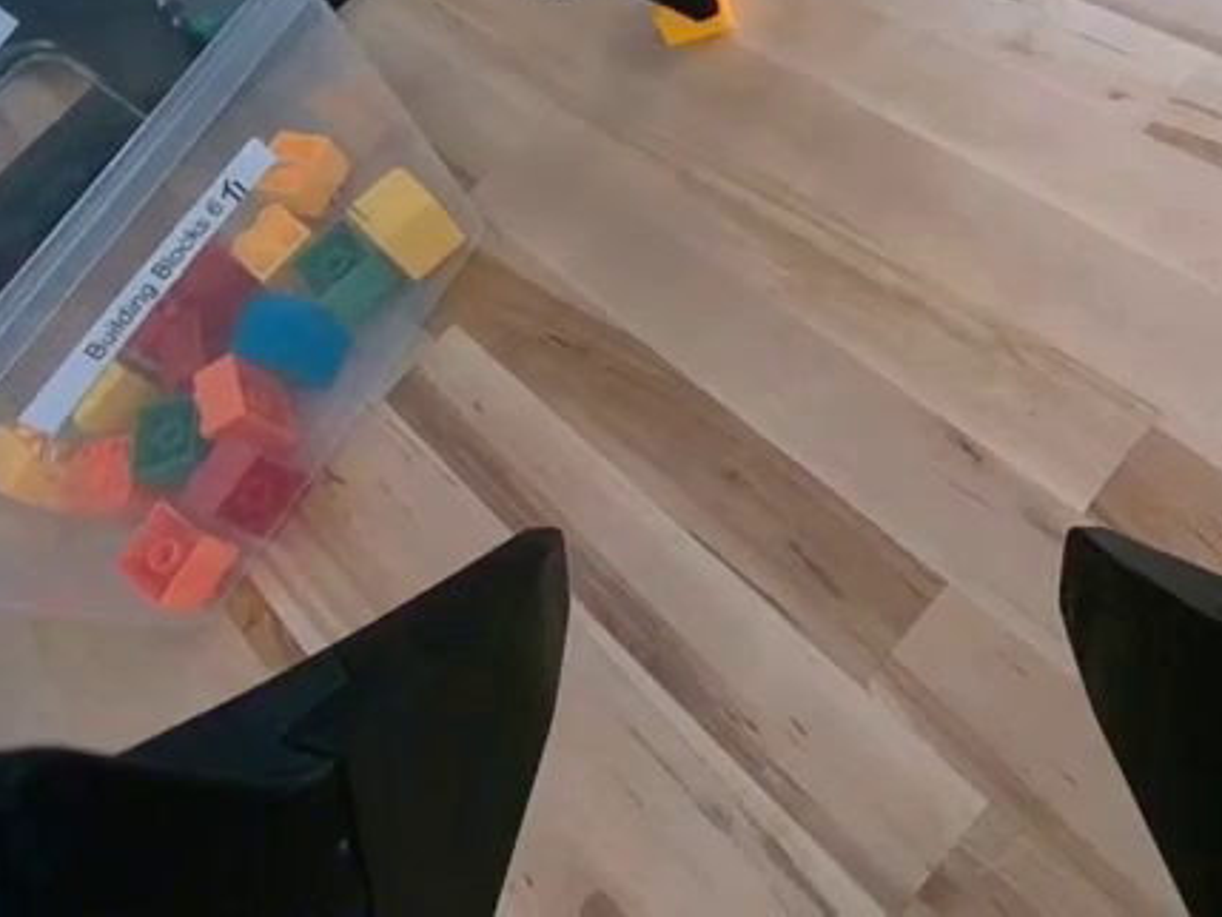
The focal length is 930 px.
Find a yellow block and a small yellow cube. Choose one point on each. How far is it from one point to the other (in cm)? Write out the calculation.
Yellow block: at (400, 217), depth ≈ 36.7 cm
Small yellow cube: at (123, 391), depth ≈ 29.3 cm
Gap in the image plane ≈ 9.3 cm
Depth gap = 36.7 − 29.3 = 7.4 cm
Straight-line distance = √(gap in the image plane² + depth gap²) = √(9.3² + 7.4²) = 11.9 cm
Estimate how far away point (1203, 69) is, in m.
0.348
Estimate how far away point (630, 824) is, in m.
0.297
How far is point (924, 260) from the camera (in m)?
0.349
